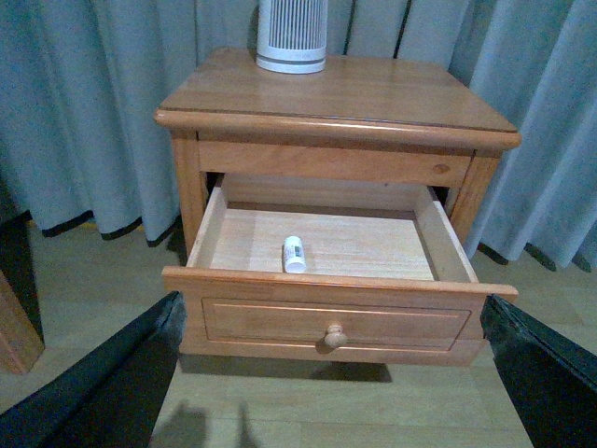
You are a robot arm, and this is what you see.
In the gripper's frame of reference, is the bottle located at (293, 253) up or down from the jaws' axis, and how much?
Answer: Move the gripper 220 millimetres down.
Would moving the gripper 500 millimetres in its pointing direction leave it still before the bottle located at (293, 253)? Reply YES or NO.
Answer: NO.
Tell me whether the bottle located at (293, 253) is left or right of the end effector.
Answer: From what I can see, left.
